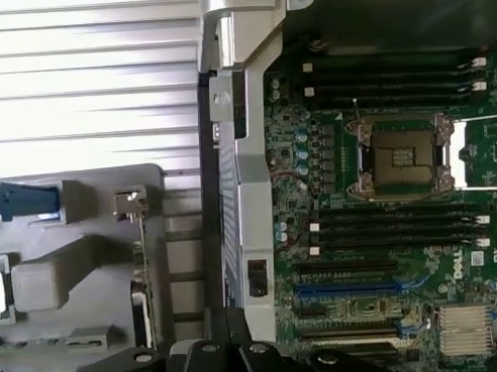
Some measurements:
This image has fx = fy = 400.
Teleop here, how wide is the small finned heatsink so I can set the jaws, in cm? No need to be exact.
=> 5 centimetres
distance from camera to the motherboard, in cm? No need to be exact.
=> Around 35 centimetres.
